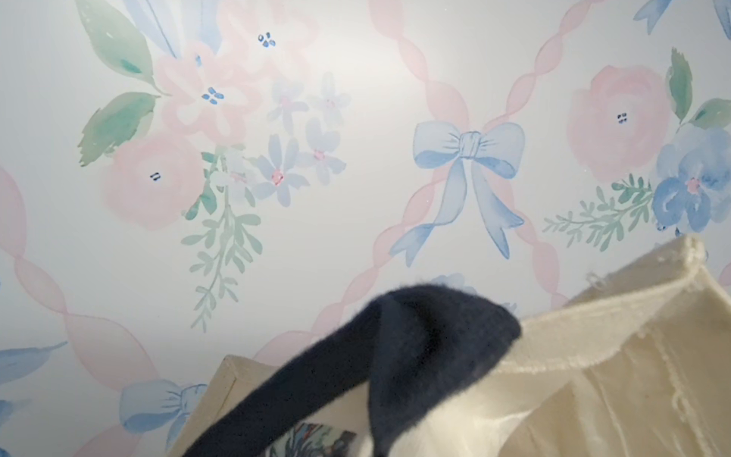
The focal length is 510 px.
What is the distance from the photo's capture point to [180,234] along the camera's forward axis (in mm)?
497

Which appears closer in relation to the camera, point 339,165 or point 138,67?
point 138,67

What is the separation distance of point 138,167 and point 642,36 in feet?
1.968

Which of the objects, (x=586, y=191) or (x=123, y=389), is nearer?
(x=123, y=389)

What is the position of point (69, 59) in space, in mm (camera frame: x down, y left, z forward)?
(-140, 261, 432)

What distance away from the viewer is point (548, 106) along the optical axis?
0.600 metres

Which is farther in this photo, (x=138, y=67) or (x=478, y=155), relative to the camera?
(x=478, y=155)

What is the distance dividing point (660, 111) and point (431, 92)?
32.2 centimetres

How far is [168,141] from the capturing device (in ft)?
1.558

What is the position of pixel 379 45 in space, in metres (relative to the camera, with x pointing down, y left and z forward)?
(-0.181, -0.014, 0.522)

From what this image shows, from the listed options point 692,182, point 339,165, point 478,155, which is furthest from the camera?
point 692,182

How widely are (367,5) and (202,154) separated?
0.219 m

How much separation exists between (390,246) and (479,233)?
0.113 meters

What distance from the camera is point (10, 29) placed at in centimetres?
41.3

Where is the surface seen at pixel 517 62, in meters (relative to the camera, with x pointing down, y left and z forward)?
(-0.179, -0.174, 0.575)

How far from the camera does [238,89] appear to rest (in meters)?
0.486

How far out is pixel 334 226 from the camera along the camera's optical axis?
1.799 ft

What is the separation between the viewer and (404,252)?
581 mm

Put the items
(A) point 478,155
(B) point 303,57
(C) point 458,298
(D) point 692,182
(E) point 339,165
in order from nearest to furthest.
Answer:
(C) point 458,298, (B) point 303,57, (E) point 339,165, (A) point 478,155, (D) point 692,182

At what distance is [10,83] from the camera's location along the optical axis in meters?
0.422

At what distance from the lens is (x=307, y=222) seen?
1.763 ft

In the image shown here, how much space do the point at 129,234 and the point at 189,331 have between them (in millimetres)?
110

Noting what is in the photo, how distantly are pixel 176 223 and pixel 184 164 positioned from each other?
55 mm
